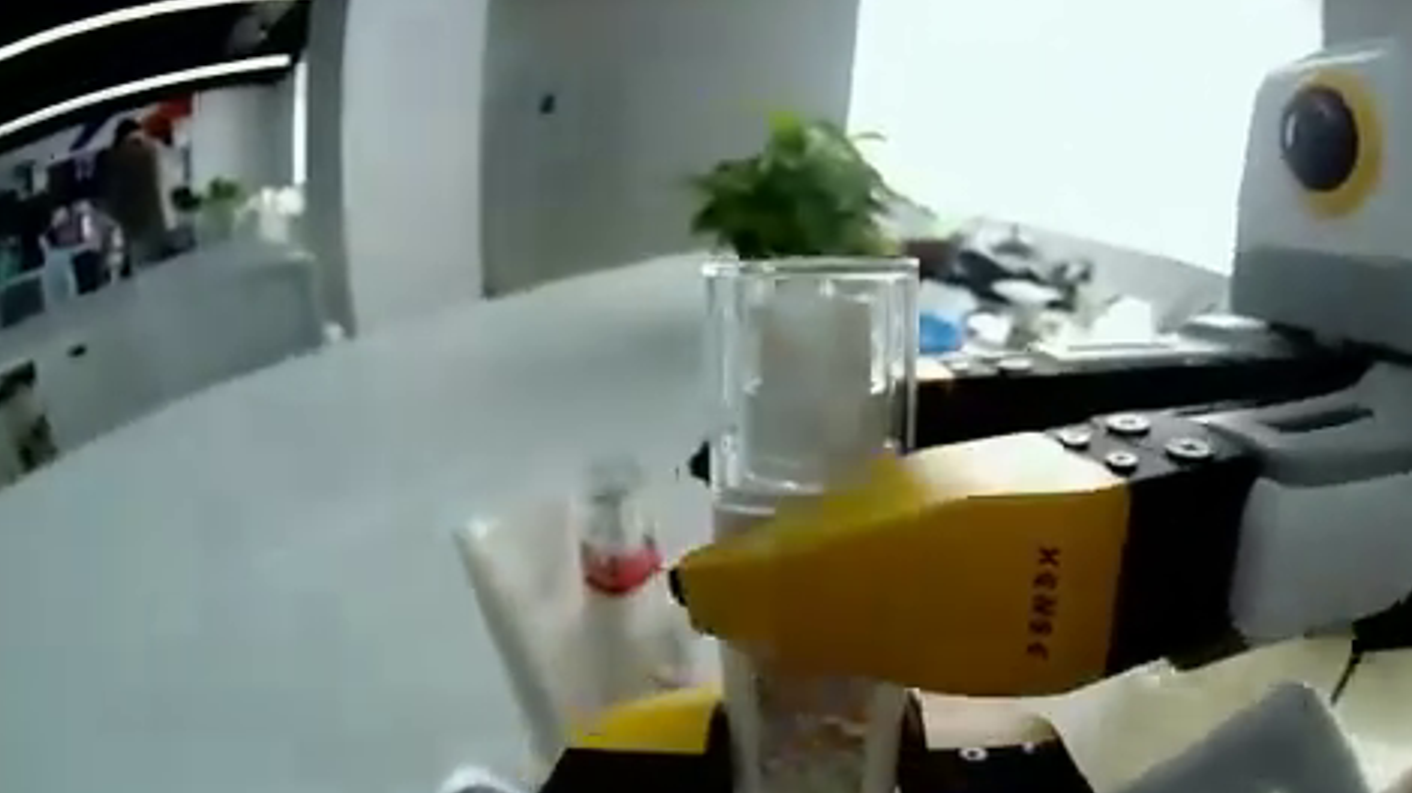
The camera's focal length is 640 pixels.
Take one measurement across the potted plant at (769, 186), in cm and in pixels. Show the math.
True size ≈ 30.5 cm
Edges: (697, 188), (883, 183)
Size in the image = √((883 - 697)² + (188 - 183)²) = 186 px
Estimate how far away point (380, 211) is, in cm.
215.8
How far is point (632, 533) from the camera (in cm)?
28.1
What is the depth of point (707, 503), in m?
0.571
